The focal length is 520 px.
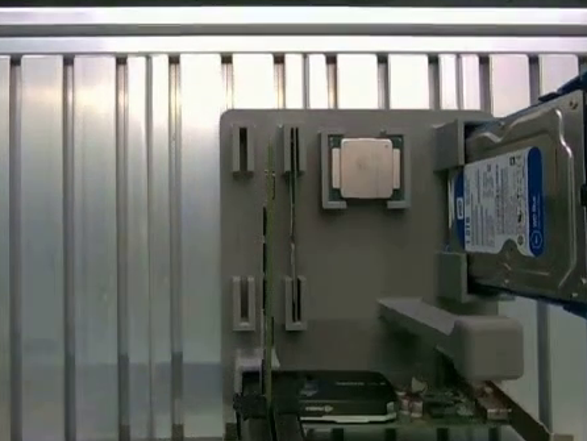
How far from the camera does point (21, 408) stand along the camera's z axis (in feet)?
1.19

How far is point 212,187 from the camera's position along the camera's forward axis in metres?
0.38

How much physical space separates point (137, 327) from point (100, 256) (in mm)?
59

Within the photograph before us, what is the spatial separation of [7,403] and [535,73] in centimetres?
47.6

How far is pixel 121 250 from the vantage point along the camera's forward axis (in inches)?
14.78

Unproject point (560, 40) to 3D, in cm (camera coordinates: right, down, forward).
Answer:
(20.8, -14.2, 42.4)

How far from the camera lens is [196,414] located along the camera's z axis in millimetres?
377

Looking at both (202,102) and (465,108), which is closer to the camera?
(202,102)

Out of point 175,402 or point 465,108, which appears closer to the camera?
point 175,402

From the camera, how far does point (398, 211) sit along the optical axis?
39.3 centimetres

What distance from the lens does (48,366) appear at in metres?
0.36

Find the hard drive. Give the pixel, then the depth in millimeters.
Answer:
(533, 204), 289 millimeters

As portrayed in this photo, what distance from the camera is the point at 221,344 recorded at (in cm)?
37.7

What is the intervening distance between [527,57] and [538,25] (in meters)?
0.03

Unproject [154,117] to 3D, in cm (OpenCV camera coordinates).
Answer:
(-10.5, -7.7, 38.2)

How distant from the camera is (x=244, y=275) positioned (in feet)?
1.23

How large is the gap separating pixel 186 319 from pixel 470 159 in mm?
227
